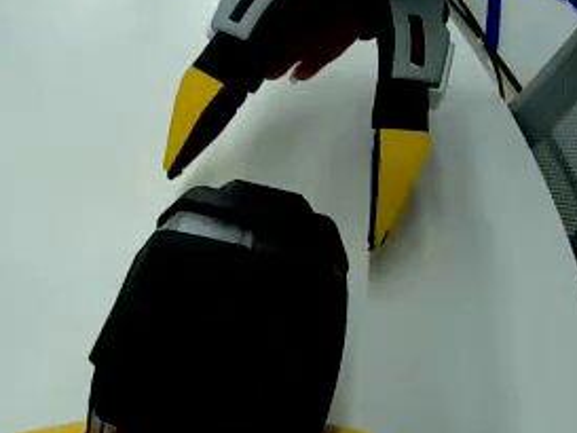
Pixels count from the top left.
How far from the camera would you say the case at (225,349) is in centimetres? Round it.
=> approximately 7cm
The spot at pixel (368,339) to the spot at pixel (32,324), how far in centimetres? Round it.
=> approximately 13cm
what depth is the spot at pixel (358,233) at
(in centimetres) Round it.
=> approximately 21cm
